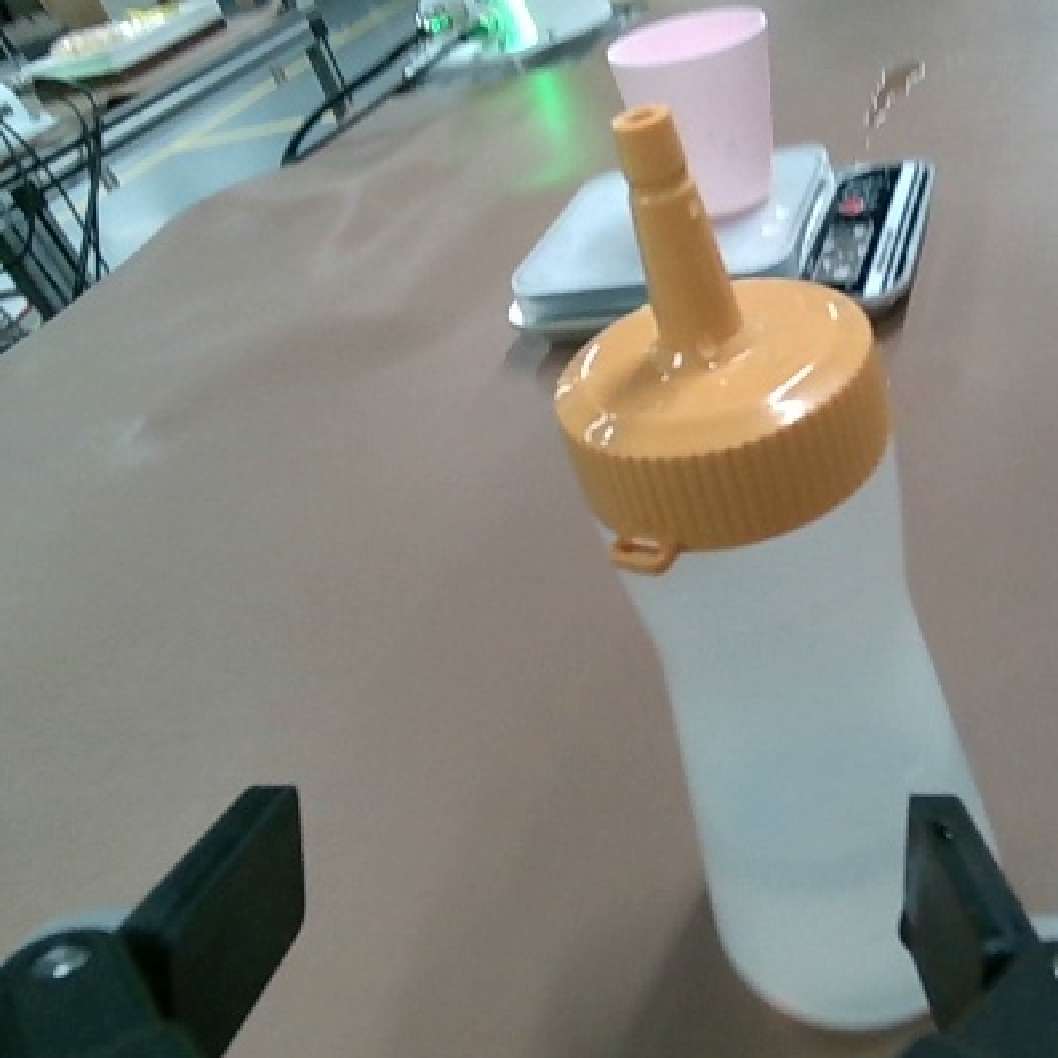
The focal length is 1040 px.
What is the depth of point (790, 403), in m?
0.147
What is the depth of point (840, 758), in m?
0.181
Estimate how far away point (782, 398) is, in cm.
14.8
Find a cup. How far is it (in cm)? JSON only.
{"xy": [694, 62], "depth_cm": 45.8}
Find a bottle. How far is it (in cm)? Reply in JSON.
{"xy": [723, 422], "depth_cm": 14.7}
